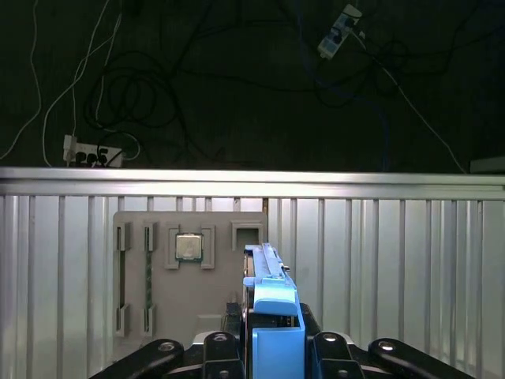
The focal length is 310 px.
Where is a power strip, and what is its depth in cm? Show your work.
Location: (81, 154)
Edges: (63, 149), (122, 159)
Span in pixels = sqrt((122 - 63)^2 + (159 - 149)^2) = 60 px
Real span ≈ 23.0 cm
Depth = focal length * real span / span in pixels = 310 * 23.0 / 60 = 118.8 cm
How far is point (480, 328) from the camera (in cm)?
45.1
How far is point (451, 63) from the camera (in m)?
1.295
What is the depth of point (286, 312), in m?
0.130
